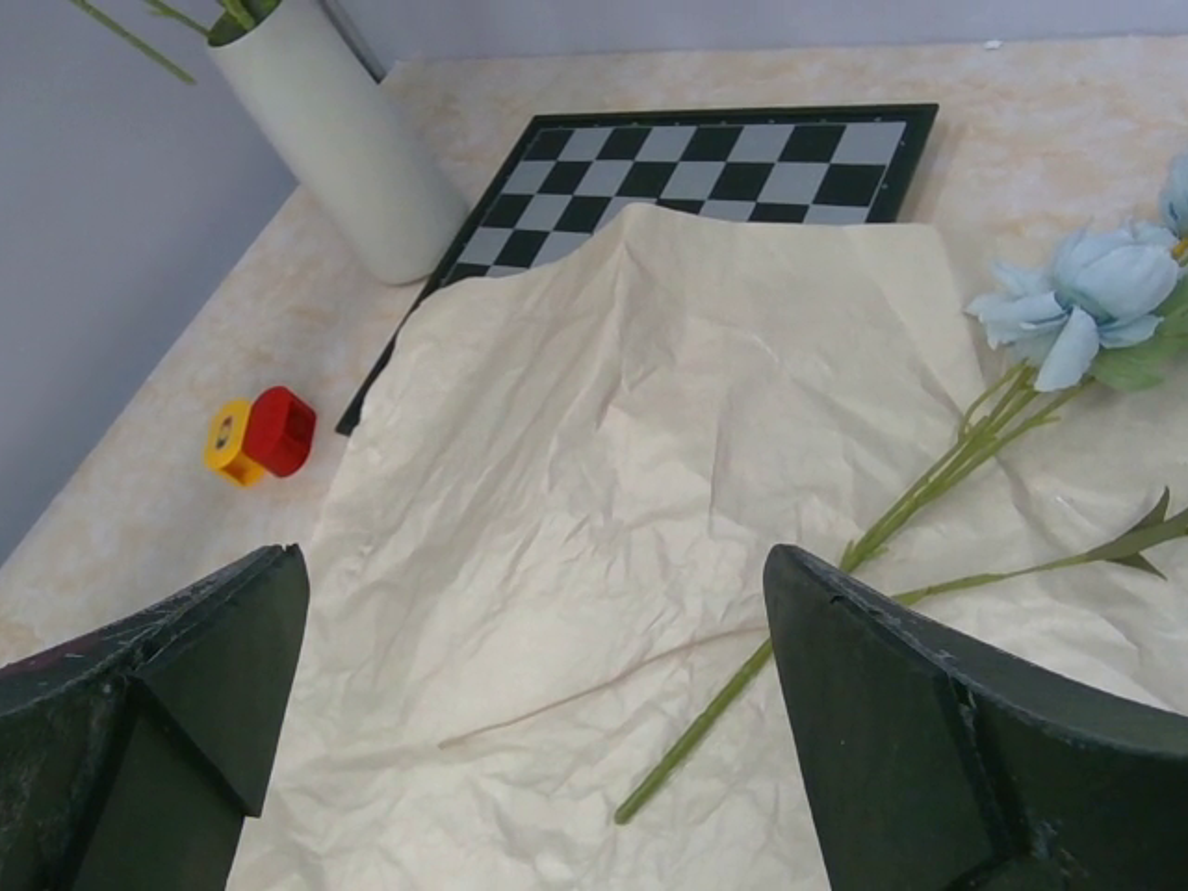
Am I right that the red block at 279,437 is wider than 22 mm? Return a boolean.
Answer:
true
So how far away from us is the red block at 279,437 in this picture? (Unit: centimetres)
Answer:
Close to 57.7 cm.
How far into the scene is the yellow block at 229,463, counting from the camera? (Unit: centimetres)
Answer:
The yellow block at 229,463 sits about 58.9 cm away.
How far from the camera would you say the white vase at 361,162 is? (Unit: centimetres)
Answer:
Roughly 56.2 cm.
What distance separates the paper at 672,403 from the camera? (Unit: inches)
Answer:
The camera is 16.9 in from the paper at 672,403.
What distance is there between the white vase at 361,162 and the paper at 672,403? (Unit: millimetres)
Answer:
297 mm
